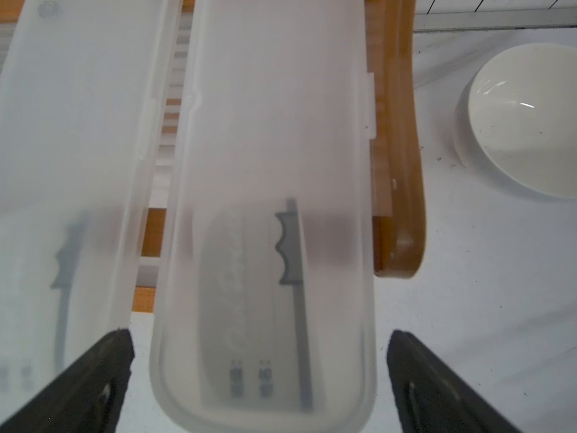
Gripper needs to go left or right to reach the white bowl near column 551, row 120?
Right.
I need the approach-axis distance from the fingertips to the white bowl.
Around 186 millimetres.
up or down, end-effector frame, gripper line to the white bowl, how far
Up by 24 millimetres.
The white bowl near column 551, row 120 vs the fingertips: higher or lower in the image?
Higher.
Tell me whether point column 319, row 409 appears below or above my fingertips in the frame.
Below.
